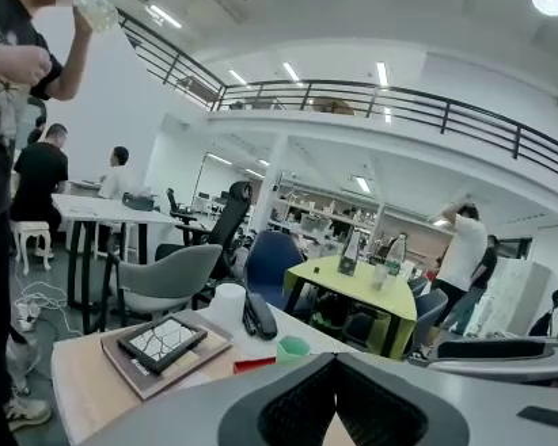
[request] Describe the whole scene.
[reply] This is a busy indoor workspace with a high white ceiling and an upper level behind a dark railing. In front is a table holding a book-like item, a dark patterned object and a few small things, with chairs and a yellow-green table beyond it. Several people are standing or sitting around the room.
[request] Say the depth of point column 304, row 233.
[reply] approx. 3.48 m
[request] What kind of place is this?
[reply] An open-plan office or workshop
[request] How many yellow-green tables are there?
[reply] One
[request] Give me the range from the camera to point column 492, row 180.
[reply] approx. 1.95 m
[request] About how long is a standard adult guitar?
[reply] A standard full-size guitar is about one metre long.
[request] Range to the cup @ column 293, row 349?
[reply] approx. 0.36 m
